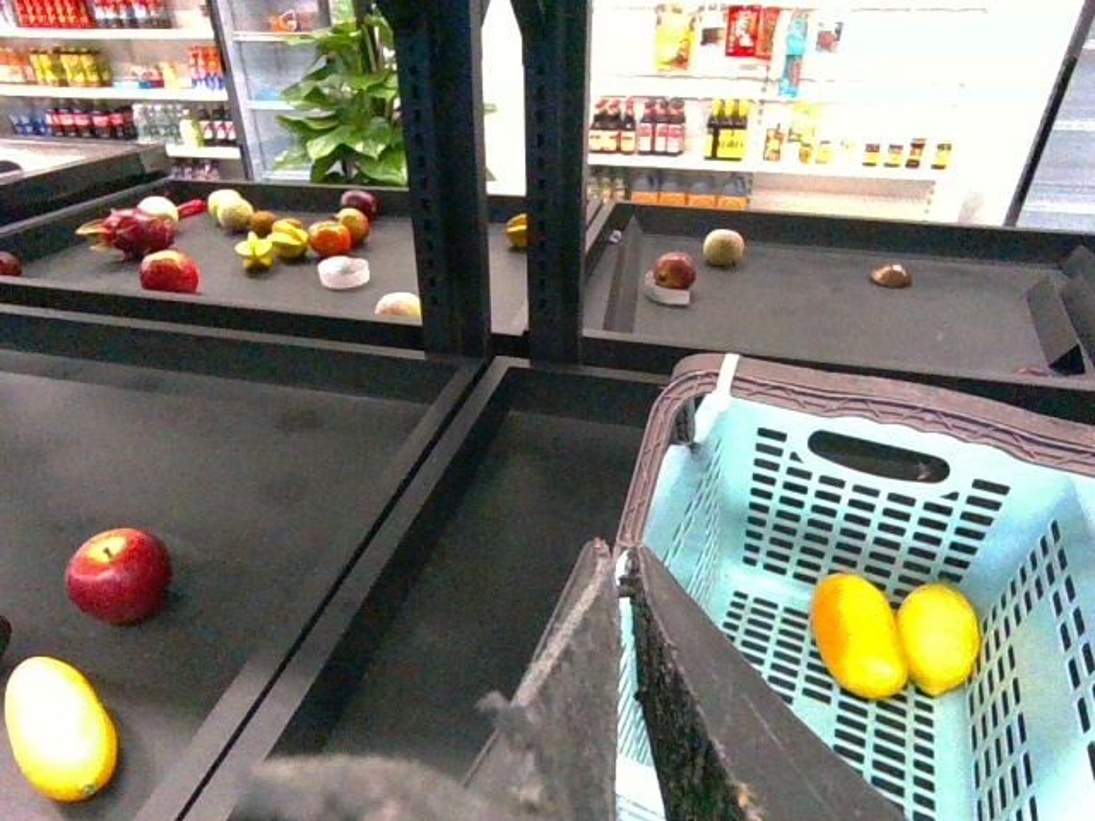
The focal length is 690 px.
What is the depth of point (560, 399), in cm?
92.1
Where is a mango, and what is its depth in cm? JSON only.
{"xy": [856, 633], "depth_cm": 53.7}
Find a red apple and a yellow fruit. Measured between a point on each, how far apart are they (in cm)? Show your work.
Red apple: pixel (117, 573), depth ≈ 59.3 cm
Yellow fruit: pixel (60, 727), depth ≈ 48.7 cm
Offset across the image ≈ 9.1 cm
Depth offset = 59.3 - 48.7 = 10.6 cm
Straight-line distance = sqrt(offset across the image^2 + depth offset^2) = sqrt(9.1^2 + 10.6^2) = 14.0 cm
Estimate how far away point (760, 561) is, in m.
0.643
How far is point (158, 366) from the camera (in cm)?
103.1
